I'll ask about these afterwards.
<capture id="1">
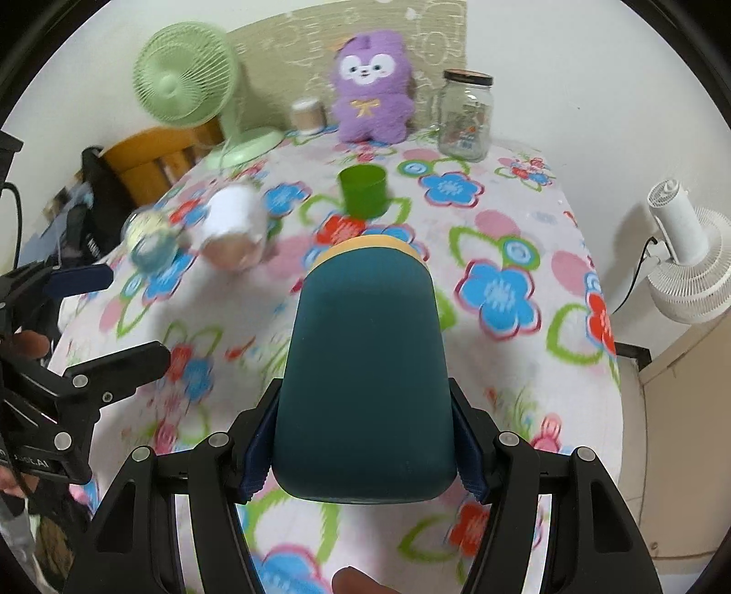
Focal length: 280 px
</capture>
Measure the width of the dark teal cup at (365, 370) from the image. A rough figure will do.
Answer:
6 centimetres
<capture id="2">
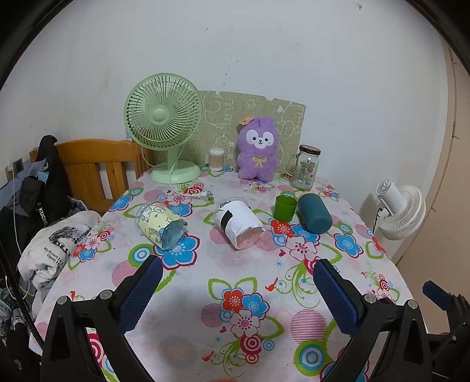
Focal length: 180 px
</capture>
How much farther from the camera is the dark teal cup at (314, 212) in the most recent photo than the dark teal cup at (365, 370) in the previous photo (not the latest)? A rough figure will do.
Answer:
29 centimetres
